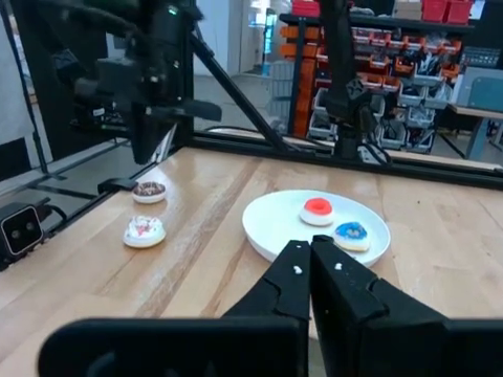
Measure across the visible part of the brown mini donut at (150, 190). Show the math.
True size ≈ 4.6 cm
Edges: (132, 192), (165, 192)
Size in the image = 165 - 132 = 33 px
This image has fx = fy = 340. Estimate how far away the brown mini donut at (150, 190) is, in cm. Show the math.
Distance = focal length * true size / size in the image = 340 * 4.6 / 33 = 47.4 cm
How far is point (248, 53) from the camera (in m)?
4.494
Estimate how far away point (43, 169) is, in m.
2.491
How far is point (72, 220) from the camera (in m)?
0.441
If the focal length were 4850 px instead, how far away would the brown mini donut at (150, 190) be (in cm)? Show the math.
Distance = focal length * true size / size in the image = 4850 * 4.6 / 33 = 676.1 cm
